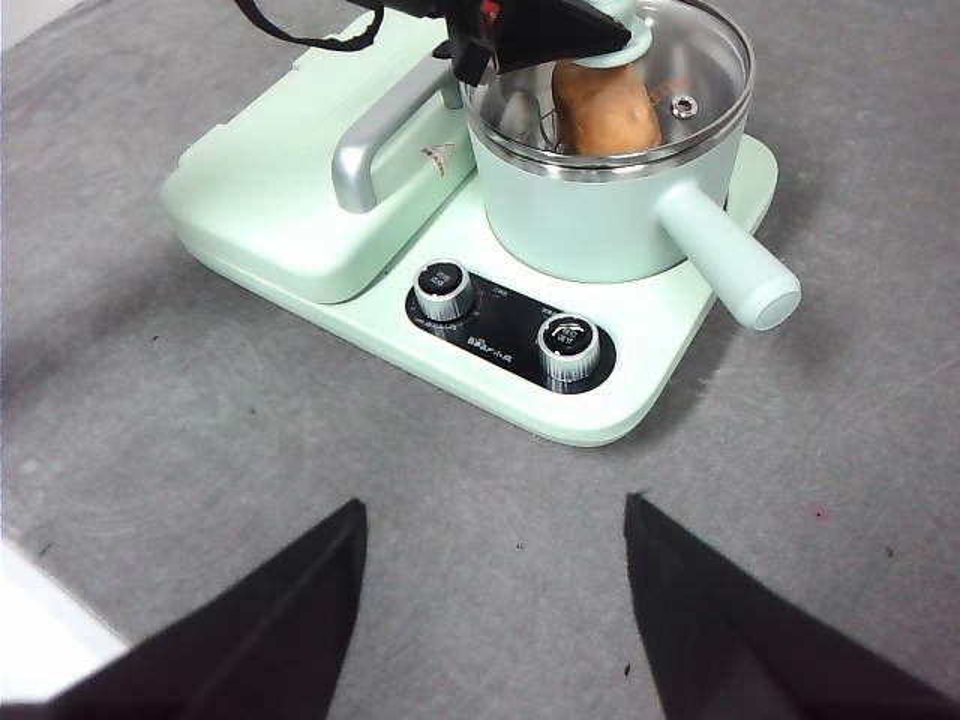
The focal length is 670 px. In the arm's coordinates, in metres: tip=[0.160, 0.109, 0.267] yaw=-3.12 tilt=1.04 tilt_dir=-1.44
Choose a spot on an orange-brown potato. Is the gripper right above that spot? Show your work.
Orange-brown potato: pixel (603, 105)
Spot straight below the gripper: below the picture
Error right in the picture ~ 0.042 m
Error up in the picture ~ 0.278 m
Picture right, in the arm's axes = (cos(yaw), sin(yaw)) = (cos(-3.12), sin(-3.12)) = (-1.000, -0.022)
Picture up, in the arm's axes = (-sin(yaw), cos(yaw)) = (0.022, -1.000)
Move = error right * picture right + error up * picture up = 0.042 * (-1.000, -0.022) + 0.278 * (0.022, -1.000) = (-0.036, -0.279) m
Goal = tip + move = (0.160, 0.109) + (-0.036, -0.279) = (0.124, -0.170) m
Distance to move = sqrt((-0.036)**2 + (-0.279)**2) = 0.281 m
Lined up (within 0.02 m)? 0.281 >= 0.02, so no
